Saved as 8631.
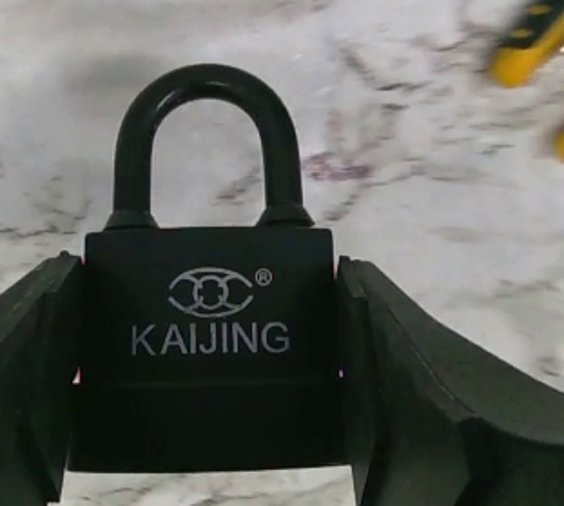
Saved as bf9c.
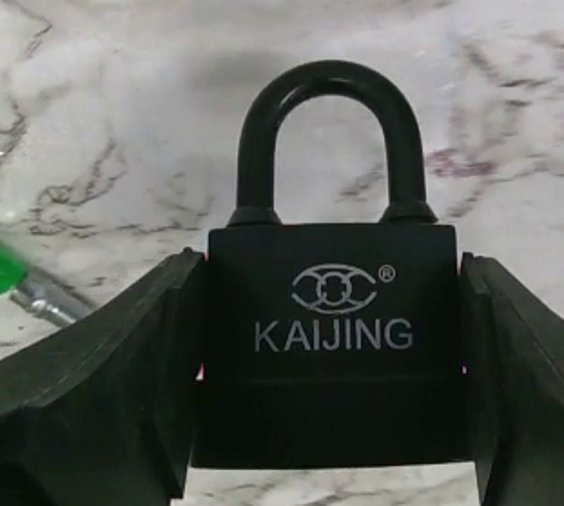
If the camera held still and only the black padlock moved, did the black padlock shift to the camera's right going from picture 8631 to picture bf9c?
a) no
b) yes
b
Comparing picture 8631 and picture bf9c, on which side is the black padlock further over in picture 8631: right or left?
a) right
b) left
b
